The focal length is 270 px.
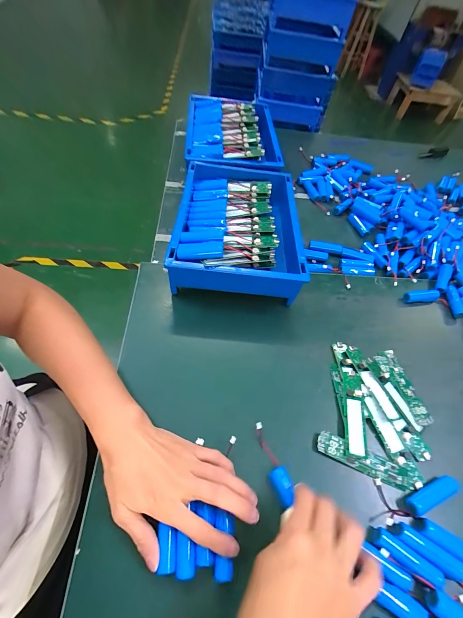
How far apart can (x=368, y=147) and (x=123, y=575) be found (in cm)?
106.2

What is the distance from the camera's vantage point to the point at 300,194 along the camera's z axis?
0.675 m

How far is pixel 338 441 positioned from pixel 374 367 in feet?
0.418

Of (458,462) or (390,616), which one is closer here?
(390,616)

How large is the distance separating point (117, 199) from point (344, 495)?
6.418 ft

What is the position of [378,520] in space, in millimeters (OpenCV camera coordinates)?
(173, 248, 322)

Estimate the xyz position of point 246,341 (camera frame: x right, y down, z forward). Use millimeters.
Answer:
(24, 52, 435)

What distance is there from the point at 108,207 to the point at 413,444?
195.6 cm

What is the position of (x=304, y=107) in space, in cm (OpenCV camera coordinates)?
(22.1, -61.0, 83.3)

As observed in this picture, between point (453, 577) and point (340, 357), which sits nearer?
point (453, 577)

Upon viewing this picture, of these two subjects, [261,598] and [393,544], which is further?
[393,544]

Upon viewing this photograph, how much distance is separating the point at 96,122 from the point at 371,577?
2483 mm

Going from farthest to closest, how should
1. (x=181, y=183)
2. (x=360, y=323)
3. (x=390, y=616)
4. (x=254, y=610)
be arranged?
1. (x=181, y=183)
2. (x=360, y=323)
3. (x=390, y=616)
4. (x=254, y=610)

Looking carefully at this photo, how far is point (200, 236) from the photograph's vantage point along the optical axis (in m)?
0.440

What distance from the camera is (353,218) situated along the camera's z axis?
64.3 cm

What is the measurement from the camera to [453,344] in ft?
1.535

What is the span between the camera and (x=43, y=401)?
16.21 inches

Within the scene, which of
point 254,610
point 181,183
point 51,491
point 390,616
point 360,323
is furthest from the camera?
point 181,183

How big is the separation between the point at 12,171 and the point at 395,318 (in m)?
2.289

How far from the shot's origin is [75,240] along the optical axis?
1.798 meters

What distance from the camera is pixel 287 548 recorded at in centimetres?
22.9

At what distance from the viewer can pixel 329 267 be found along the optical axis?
0.525 meters

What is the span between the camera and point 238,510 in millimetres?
267
